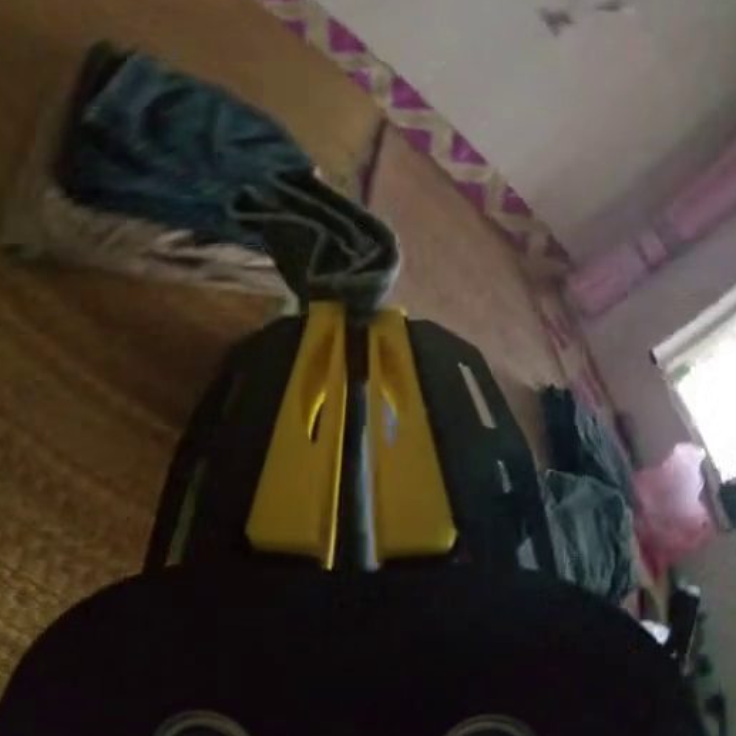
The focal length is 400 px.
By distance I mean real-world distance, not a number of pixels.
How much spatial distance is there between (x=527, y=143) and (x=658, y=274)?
49.23 inches

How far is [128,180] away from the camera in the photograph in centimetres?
40.2

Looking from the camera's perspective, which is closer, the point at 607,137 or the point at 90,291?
the point at 90,291

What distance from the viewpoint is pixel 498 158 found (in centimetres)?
218.3

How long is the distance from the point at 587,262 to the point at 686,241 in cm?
74.7

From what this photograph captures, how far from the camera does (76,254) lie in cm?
37.3

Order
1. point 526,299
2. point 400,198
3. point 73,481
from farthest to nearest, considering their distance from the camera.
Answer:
point 526,299, point 400,198, point 73,481

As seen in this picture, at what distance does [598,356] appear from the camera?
7.956 feet

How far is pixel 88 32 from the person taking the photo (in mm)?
532

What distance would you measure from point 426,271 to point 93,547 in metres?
1.080

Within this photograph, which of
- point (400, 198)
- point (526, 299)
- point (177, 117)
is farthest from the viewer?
point (526, 299)

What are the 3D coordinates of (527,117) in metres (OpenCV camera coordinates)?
(0.969, -1.452, 1.958)

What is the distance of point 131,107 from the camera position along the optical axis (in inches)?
15.31

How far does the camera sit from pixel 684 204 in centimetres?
194.3

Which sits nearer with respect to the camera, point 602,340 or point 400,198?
point 400,198

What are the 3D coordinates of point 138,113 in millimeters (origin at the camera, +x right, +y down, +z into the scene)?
(-304, -321, 399)

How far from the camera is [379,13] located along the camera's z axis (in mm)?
1567

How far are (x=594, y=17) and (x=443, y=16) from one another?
34.45 inches

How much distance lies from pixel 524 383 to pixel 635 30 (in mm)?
2148

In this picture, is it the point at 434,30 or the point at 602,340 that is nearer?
the point at 434,30

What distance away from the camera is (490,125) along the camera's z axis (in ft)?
6.664

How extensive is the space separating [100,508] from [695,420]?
2.682 meters

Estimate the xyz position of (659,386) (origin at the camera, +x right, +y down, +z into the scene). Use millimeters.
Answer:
(1748, 174, 2055)
